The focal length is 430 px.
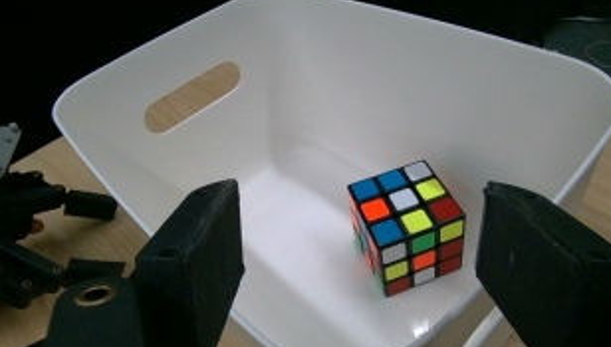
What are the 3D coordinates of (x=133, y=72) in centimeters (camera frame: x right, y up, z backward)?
(-11.2, 6.6, -29.1)

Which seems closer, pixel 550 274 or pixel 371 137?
pixel 550 274

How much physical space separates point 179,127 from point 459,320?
25.9 centimetres

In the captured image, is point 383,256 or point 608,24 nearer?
point 383,256

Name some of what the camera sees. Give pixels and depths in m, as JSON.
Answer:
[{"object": "white plastic bin", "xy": [342, 6], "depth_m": 0.286}]

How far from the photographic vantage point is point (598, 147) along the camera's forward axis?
0.149 m

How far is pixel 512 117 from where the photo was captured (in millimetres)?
230

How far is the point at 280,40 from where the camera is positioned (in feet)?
1.116

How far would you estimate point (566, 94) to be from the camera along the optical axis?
0.649 ft

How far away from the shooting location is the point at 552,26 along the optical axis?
1.660 m

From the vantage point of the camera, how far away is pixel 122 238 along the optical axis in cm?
38.1

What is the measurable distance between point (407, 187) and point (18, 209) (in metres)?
0.295

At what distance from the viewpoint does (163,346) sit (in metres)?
0.073

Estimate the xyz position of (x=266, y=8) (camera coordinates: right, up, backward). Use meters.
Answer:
(-0.028, 0.121, -0.326)

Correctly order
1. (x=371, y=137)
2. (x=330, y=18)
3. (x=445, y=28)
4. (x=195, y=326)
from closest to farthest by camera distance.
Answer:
(x=195, y=326) < (x=445, y=28) < (x=330, y=18) < (x=371, y=137)

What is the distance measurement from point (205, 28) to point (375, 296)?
220 millimetres

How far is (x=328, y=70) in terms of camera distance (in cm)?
33.1

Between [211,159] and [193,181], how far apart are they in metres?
0.023
